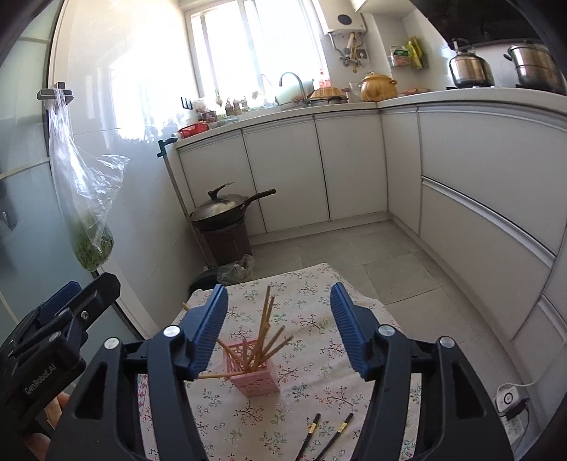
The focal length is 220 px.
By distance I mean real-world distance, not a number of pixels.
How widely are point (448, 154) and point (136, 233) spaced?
1.21m

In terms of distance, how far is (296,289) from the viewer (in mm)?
588

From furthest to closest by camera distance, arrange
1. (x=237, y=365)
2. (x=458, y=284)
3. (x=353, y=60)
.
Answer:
(x=353, y=60), (x=458, y=284), (x=237, y=365)

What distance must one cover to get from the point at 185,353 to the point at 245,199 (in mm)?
1029

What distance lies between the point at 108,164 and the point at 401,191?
1.27 meters

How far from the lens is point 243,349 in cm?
34.1

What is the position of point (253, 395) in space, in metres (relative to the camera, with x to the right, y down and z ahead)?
(-0.051, 0.304, 0.330)

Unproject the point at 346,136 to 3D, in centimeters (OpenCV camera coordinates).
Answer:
(37.3, -55.6, 110.8)

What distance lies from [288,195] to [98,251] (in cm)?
108.3

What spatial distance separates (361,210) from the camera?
1319 millimetres

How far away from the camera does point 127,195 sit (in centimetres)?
66.6

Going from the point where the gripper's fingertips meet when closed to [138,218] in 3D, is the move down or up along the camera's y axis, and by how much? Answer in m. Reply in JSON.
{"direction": "up", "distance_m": 0.099}

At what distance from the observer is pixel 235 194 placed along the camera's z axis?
111.5 centimetres

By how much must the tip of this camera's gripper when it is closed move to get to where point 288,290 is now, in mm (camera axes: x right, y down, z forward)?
(21, 117, 458)

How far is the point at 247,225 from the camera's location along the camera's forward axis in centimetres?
135.1

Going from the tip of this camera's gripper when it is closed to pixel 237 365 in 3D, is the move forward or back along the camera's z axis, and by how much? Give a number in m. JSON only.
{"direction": "forward", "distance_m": 0.212}

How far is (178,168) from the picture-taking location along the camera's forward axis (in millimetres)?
1134

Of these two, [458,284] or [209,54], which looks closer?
[458,284]

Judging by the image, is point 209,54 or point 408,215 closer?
point 408,215

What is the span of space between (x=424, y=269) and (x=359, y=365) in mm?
1040

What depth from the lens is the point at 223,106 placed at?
5.001 feet

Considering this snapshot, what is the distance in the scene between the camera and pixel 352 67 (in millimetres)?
1319

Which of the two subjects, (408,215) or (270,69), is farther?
(270,69)

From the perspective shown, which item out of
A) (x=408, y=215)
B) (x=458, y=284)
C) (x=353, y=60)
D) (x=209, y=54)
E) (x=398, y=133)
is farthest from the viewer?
(x=209, y=54)

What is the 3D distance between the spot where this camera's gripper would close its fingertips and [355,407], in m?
0.32

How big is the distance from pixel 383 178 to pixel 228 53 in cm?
166.0

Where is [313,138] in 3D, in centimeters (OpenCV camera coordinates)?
(18.7, -53.2, 111.9)
